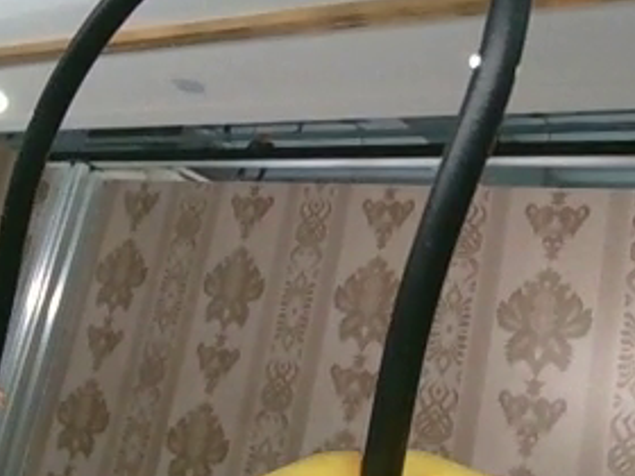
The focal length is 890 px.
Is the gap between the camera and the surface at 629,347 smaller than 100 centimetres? Yes.
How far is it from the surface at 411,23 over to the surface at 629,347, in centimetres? 222.5 centimetres.
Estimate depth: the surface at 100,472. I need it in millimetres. 801 millimetres.
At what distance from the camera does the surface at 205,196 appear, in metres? 0.824 metres.
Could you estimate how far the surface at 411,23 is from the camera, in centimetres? 267.4 centimetres.
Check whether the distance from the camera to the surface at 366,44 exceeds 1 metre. Yes.
